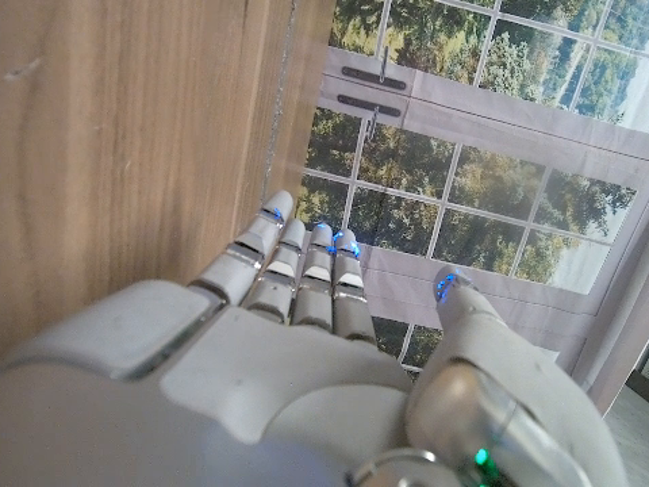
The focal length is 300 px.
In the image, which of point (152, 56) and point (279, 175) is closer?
point (152, 56)

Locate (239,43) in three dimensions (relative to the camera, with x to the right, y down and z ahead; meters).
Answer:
(-0.061, -0.138, 0.243)

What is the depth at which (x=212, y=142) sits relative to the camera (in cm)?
23.7

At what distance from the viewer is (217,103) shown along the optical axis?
229mm

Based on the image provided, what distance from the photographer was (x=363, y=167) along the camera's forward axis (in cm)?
61.7

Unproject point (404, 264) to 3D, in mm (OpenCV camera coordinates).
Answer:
(182, 44, 654)

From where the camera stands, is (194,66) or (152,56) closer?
(152,56)

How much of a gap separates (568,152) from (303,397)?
28.82 inches

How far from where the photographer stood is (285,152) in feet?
1.449

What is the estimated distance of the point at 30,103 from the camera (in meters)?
0.112

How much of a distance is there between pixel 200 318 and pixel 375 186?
1.892 ft

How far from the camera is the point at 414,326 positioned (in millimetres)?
687

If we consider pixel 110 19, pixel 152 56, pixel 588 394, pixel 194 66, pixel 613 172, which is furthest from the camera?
pixel 588 394

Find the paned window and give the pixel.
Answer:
(494, 191)

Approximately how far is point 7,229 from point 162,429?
103 mm

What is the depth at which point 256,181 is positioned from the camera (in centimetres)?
35.1

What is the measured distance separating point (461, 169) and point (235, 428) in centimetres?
64.0

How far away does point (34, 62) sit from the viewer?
11.0 cm
